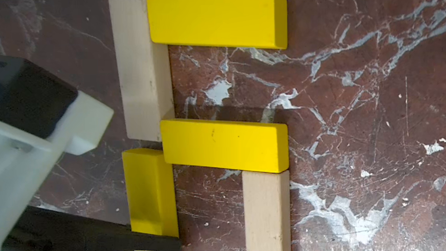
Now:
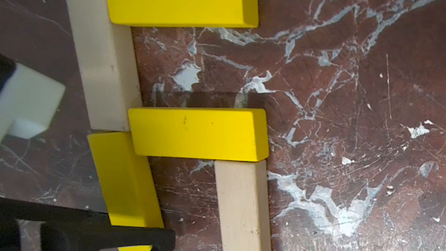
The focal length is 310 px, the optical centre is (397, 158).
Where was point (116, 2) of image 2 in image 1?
[157, 23]
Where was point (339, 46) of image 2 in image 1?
[362, 68]
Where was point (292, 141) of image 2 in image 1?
[315, 153]
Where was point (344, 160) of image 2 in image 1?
[363, 173]
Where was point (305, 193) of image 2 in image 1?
[324, 202]
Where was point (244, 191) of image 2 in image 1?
[268, 199]
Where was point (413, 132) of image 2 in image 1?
[428, 149]
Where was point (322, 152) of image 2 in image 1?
[342, 165]
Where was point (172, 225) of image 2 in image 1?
[198, 228]
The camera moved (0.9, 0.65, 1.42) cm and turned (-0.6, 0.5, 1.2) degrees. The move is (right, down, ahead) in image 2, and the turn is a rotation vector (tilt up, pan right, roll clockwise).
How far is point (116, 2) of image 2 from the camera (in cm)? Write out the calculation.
Match in image 1: (157, 23)
Lens distortion: small, but non-square pixels can throw off triangulation
Estimated depth: about 18.7 cm
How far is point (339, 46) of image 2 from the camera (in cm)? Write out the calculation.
Match in image 1: (362, 68)
Lens distortion: small, but non-square pixels can throw off triangulation
Estimated depth: about 18.6 cm
